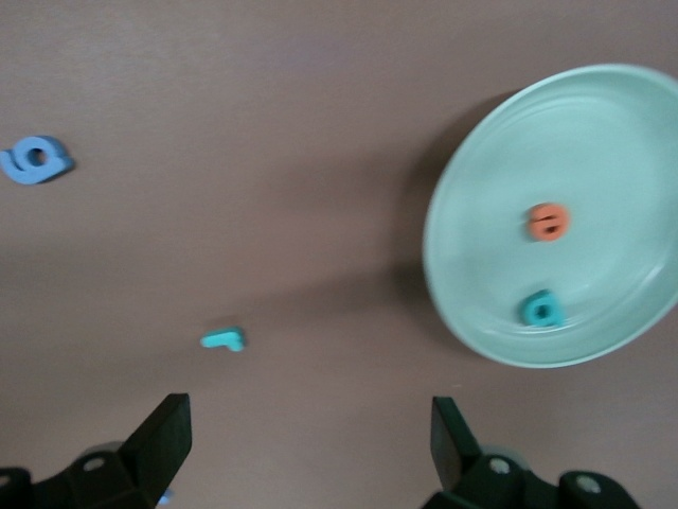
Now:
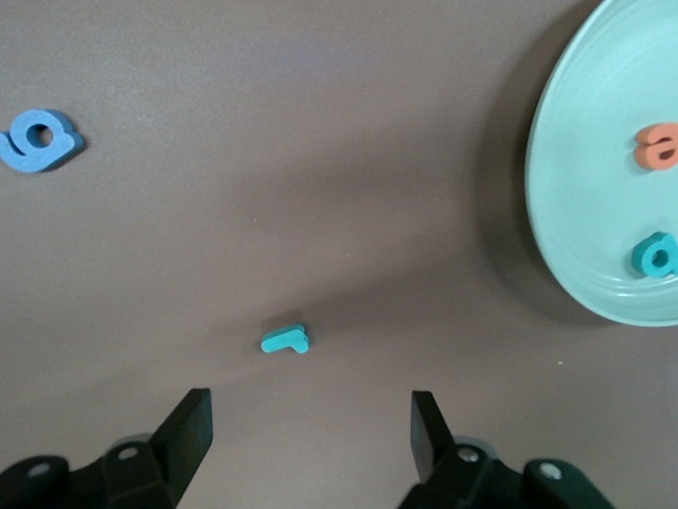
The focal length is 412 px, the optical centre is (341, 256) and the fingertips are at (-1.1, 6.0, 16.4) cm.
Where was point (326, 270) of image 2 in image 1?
[263, 286]
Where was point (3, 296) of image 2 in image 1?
out of view
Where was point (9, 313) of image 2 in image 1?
out of view
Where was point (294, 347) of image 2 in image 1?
[229, 346]
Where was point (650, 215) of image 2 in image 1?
[537, 276]
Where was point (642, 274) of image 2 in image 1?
[527, 322]
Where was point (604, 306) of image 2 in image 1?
[493, 349]
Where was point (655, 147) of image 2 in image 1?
[543, 222]
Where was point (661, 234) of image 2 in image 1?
[546, 292]
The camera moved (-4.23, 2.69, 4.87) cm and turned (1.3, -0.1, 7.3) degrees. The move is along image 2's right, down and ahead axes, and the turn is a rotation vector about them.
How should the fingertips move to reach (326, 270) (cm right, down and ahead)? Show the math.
In image 1: (263, 286)
Lens distortion: small
Corrected for the turn = (263, 286) rotated by (-1.3, 0.1, -7.3) degrees = (269, 305)
Parallax in x = 269 - 326 = -57 px
Pixels from centre = 269 - 341 = -72 px
Depth = (focal length * move right - pixels from centre * move ahead) / parallax = (412 * (-4.23) - (-72) * 4.87) / (-57) = (-1742.76 - (-350.64)) / (-57) = -1392.12 / (-57) = 24.4 cm
Right of the camera = (x - centre x) * depth / focal length = (326 - 341) * 24.4 / 412 = -0.9 cm
Down from the camera = (y - centre y) * depth / focal length = (270 - 256) * 24.4 / 412 = 0.8 cm
Offset = (right, down, depth) - fingertips = (-0.9, 0.8, 24.4) - (-1.1, 6.0, 16.4) = (0.2, -5.2, 8.0) cm
Would closing now pinch that exact spot? no
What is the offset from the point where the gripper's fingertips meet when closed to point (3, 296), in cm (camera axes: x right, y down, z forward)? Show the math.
In image 1: out of view, so can't triangulate
Estimated depth ~ 21.7 cm
Right of the camera ~ -18.1 cm
Down from the camera ~ 2.1 cm
Offset = (right, down, depth) - fingertips = (-18.1, 2.1, 21.7) - (-1.1, 6.0, 16.4) = (-17.0, -3.9, 5.3) cm
Would closing now pinch that exact spot? no
